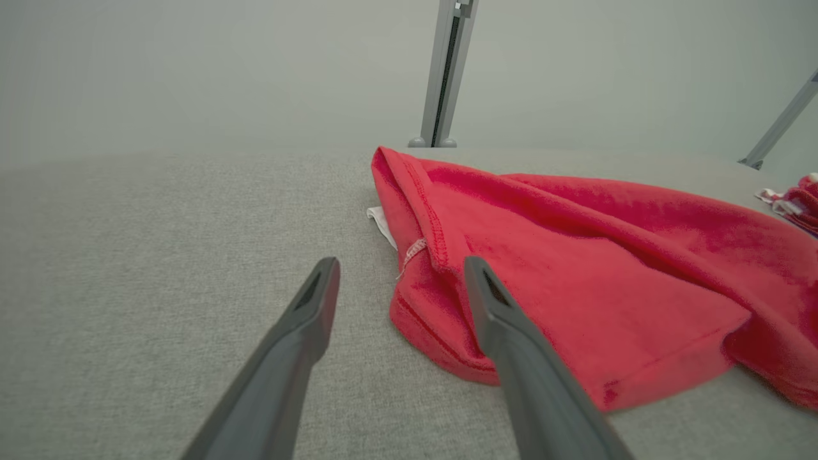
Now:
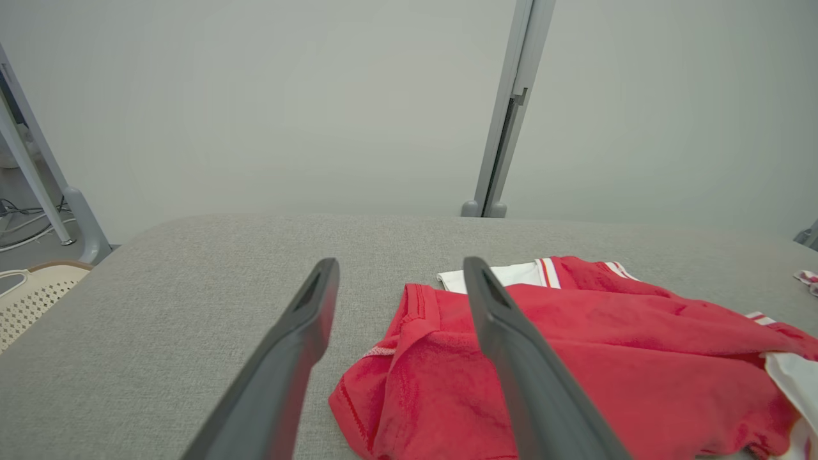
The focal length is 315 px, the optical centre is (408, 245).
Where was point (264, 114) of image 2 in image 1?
[146, 31]
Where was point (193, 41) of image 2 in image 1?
out of view
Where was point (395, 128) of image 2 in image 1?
[320, 48]
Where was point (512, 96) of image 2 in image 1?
[456, 12]
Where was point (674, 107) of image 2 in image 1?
[630, 25]
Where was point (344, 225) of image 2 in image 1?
[248, 159]
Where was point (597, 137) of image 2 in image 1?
[551, 60]
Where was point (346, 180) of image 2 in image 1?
[266, 117]
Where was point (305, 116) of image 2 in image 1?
[201, 32]
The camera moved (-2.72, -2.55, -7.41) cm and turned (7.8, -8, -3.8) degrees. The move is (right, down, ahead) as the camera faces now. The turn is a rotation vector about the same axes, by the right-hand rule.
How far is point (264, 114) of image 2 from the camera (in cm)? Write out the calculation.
In image 1: (146, 31)
Lens distortion: too large to triangulate
Depth by eye ≈ 65.4 cm
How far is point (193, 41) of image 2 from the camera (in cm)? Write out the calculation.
In image 1: out of view, so can't triangulate
Depth by eye ≈ 57.0 cm
